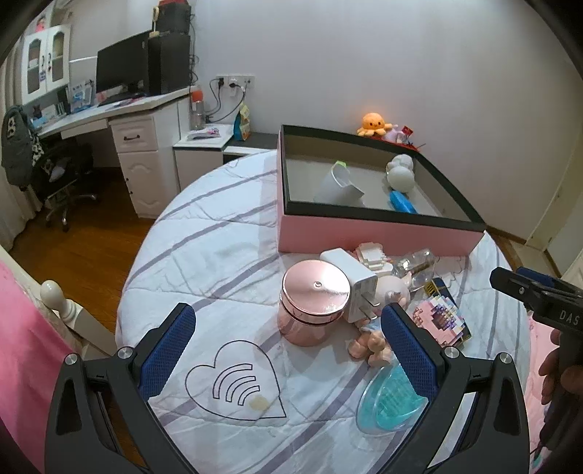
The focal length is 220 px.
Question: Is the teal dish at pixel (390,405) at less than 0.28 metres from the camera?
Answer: Yep.

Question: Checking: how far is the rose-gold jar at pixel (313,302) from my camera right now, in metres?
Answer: ~0.130 metres.

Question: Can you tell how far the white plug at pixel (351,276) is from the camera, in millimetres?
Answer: ~148 millimetres.

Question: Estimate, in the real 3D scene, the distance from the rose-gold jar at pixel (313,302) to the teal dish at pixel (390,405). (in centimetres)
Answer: ~10.4 centimetres.

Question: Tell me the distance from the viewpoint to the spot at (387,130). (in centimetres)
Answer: ~110.6 centimetres.

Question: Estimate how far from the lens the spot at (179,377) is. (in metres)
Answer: ~0.122 metres.

